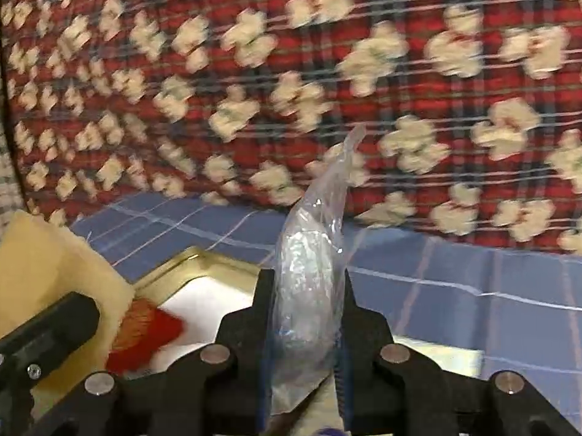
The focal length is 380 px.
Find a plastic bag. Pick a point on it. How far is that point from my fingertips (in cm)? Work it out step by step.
Where the fingertips would meet: pixel (302, 287), depth ≈ 12.9 cm
Plastic bag: pixel (310, 260), depth ≈ 9.5 cm
Forward = object depth - fingertip depth = 9.5 - 12.9 = -3.4 cm
Right of the fingertips ≈ 0.2 cm
Down from the fingertips ≈ -1.7 cm
Total distance = √(forward² + right² + down²) = √((-3.4)² + 0.2² + (-1.7)²) = 3.8 cm
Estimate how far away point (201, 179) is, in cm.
60.7
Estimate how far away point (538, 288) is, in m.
0.342
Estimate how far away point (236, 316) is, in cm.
9.4
